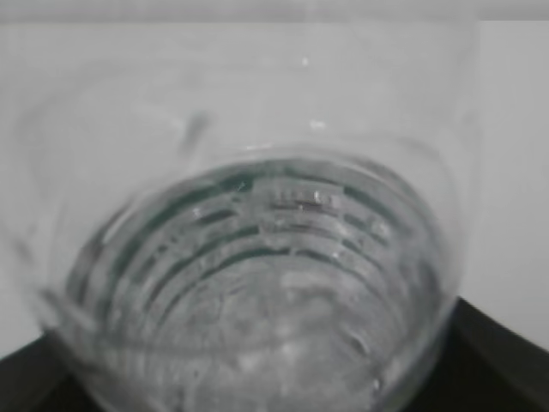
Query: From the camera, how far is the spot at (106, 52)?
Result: 36.2 centimetres
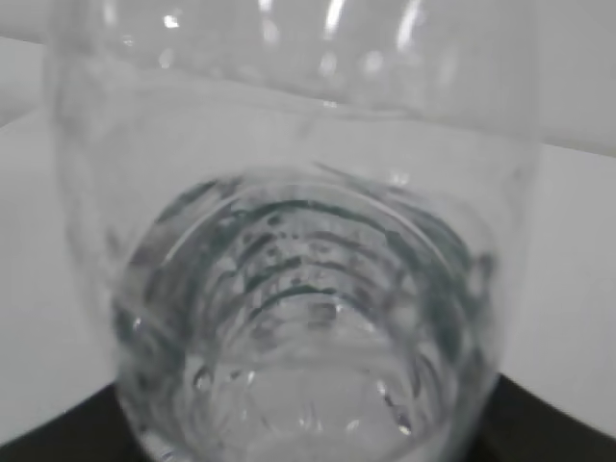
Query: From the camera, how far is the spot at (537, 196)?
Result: 36.8 centimetres
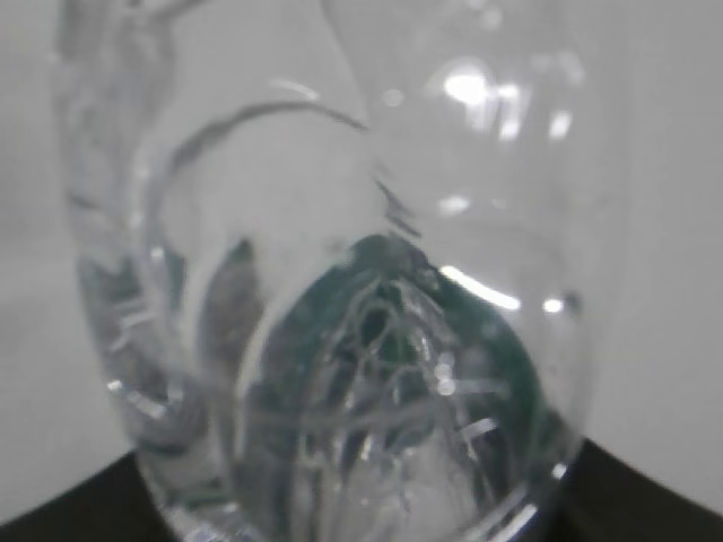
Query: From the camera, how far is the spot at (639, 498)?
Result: 6.6 centimetres
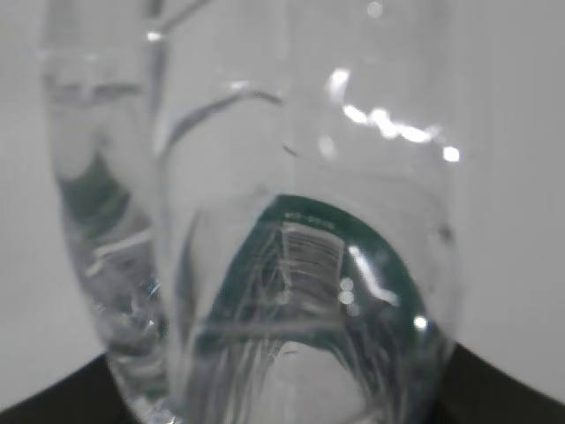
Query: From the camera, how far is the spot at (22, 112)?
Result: 20.4 centimetres
